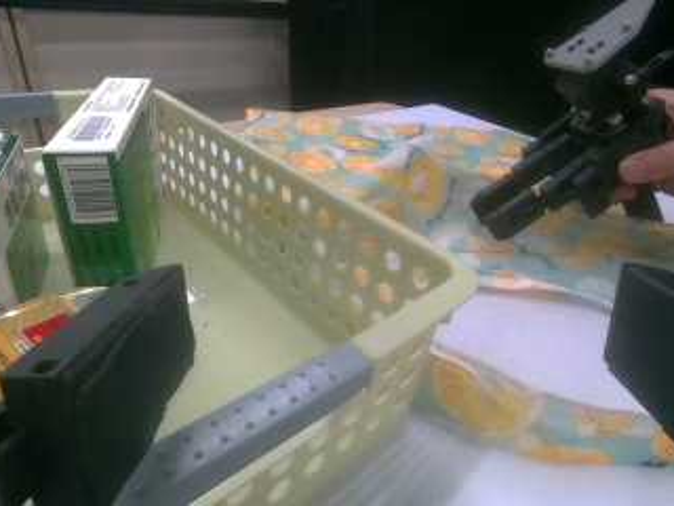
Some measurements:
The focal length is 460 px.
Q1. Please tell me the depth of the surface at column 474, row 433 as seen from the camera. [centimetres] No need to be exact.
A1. 20 centimetres

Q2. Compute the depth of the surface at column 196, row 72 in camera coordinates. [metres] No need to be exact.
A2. 1.59 metres

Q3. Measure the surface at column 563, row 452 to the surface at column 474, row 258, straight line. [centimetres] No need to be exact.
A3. 16 centimetres

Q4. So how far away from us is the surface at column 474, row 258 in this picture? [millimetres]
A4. 330 millimetres

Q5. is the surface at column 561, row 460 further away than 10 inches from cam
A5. nope

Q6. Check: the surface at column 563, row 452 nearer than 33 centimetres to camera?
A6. yep

